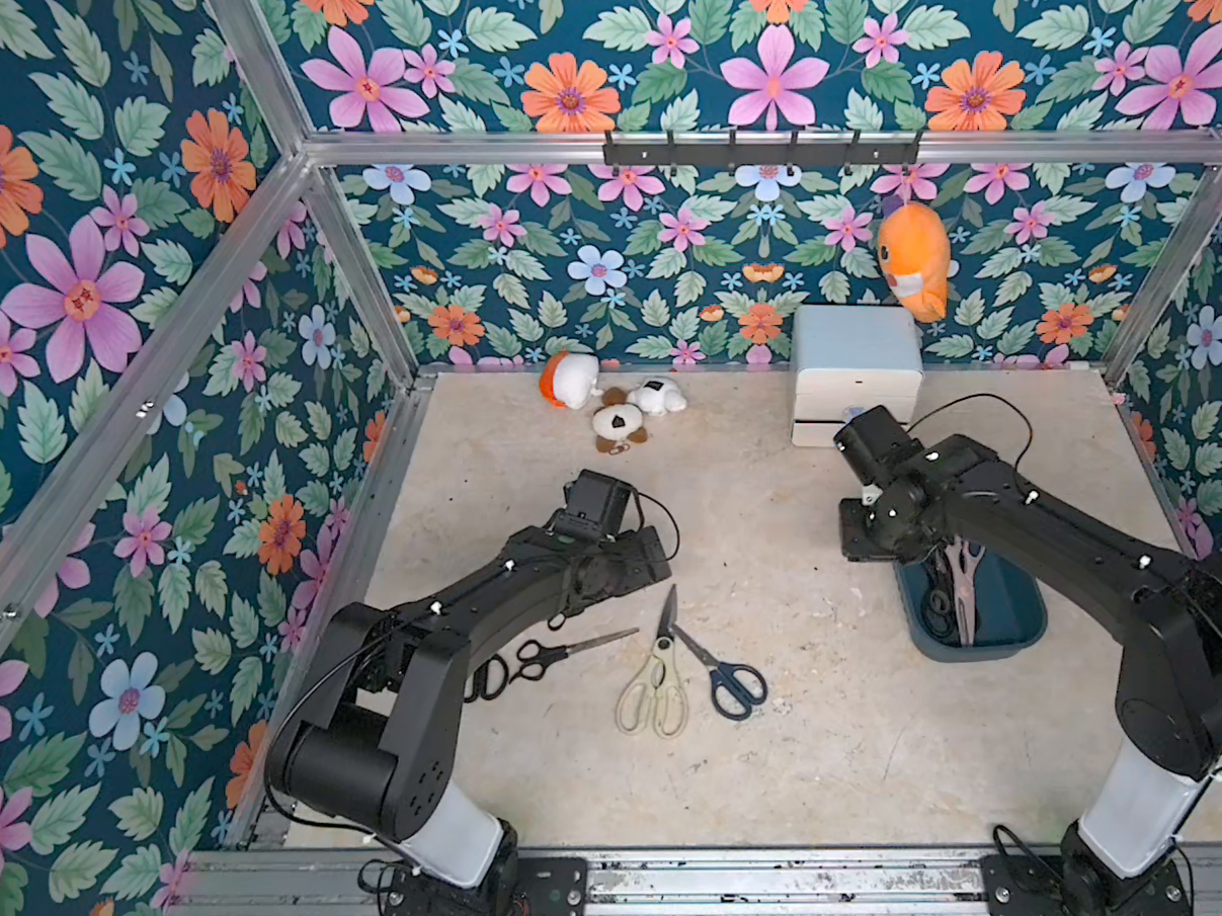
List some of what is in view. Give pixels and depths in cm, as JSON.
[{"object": "blue handled scissors", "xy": [735, 688], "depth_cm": 89.2}, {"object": "cream kitchen scissors", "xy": [657, 700], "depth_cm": 87.8}, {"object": "black scissors pointing right", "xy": [532, 657], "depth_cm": 91.7}, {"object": "white brown plush dog", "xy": [618, 422], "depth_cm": 111.3}]
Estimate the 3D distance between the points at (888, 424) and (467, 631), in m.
0.430
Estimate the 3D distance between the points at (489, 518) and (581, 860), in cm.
47.5
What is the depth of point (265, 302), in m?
0.919
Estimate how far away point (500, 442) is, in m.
1.143
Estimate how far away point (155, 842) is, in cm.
73.9
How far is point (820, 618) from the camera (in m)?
0.955
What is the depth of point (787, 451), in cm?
112.0
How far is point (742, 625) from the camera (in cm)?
94.9
